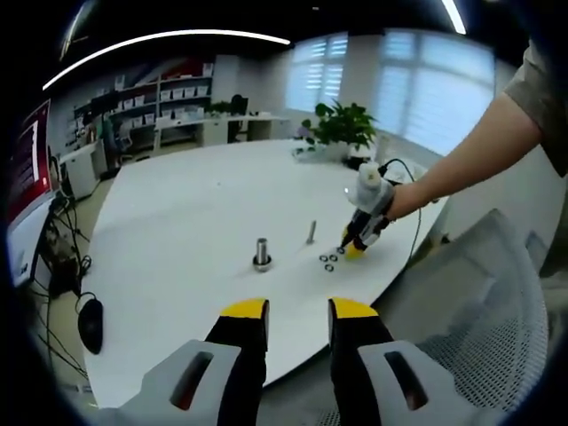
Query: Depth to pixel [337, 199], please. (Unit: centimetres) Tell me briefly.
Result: Looks like 64.2 cm.
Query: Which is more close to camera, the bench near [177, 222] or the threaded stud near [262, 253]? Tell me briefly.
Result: Looks like the threaded stud.
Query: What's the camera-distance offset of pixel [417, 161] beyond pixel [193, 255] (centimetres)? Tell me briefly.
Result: It's 163.5 cm farther away.
